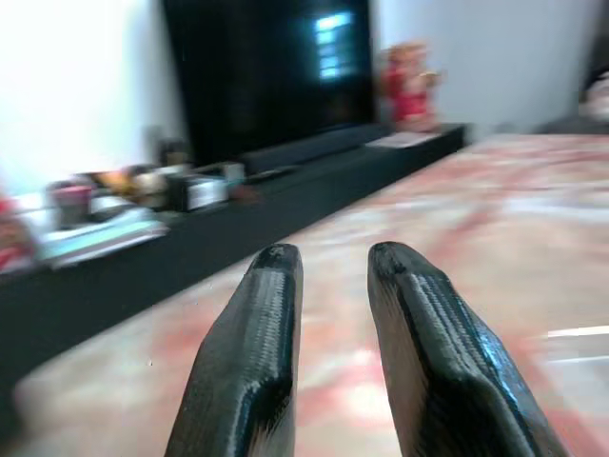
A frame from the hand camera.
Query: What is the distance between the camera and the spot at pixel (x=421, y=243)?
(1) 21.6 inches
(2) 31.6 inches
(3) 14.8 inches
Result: 3
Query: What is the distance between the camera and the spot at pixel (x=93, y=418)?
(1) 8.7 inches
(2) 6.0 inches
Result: 1
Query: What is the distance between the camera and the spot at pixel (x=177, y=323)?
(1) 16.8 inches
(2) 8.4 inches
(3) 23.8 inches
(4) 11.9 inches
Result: 4
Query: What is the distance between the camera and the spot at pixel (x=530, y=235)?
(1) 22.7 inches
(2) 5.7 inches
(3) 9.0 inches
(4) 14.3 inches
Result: 4
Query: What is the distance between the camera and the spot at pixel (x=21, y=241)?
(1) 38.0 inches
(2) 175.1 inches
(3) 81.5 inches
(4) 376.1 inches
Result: 1
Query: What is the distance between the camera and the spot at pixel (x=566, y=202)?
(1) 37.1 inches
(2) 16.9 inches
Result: 2
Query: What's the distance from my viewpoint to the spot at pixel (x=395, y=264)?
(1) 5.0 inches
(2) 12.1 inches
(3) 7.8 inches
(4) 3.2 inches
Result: 4
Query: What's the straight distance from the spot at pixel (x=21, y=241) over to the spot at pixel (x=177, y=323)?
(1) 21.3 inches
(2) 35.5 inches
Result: 2
